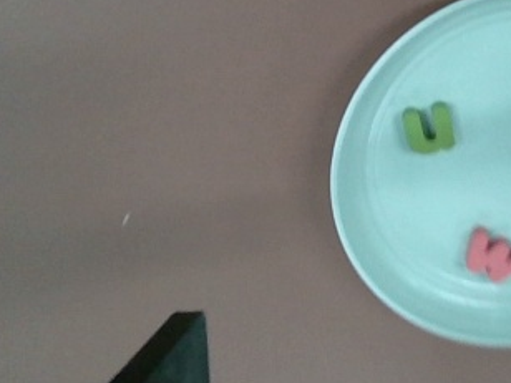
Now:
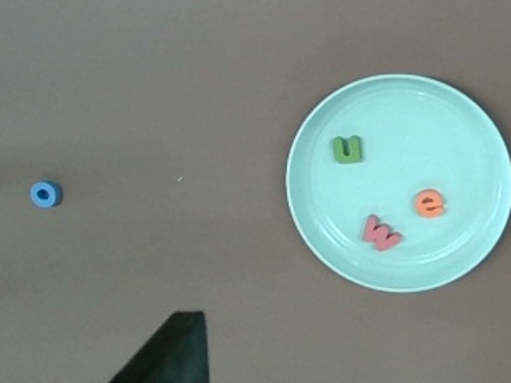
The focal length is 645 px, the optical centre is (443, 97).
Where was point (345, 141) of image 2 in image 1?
[425, 115]
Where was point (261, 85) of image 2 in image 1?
[248, 33]
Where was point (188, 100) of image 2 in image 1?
[109, 81]
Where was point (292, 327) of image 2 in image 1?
out of view
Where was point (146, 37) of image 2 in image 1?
out of view
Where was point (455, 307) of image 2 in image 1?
out of view
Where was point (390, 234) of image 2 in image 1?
out of view
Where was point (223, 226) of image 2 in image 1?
[218, 285]
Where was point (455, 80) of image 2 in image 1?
out of view
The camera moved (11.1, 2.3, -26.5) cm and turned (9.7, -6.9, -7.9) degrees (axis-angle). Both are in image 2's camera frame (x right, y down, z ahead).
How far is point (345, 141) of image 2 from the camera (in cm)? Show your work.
Same point in image 1: (425, 115)
Lens distortion: small
Without the rotation = (425, 115) rotated by (-9.7, 6.9, 7.9) degrees = (493, 229)
Shift in x = 493 - 345 = 148 px
Pixels from centre = 493 - 443 = 50 px
Depth = (focal length * move right - pixels from centre * move ahead) / shift = (645 * 11.1 - 50 * (-26.5)) / 148 = (7159.5 - (-1325)) / 148 = 8484.5 / 148 = 57.3 cm
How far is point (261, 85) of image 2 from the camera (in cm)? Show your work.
Same point in image 1: (248, 33)
Lens distortion: small
Without the rotation = (248, 33) rotated by (-9.7, 6.9, 7.9) degrees = (334, 122)
Shift in x = 334 - 261 = 73 px
Pixels from centre = 334 - 443 = -109 px
Depth = (focal length * move right - pixels from centre * move ahead) / shift = (645 * 11.1 - (-109) * (-26.5)) / 73 = (7159.5 - 2888.5) / 73 = 4271 / 73 = 58.5 cm
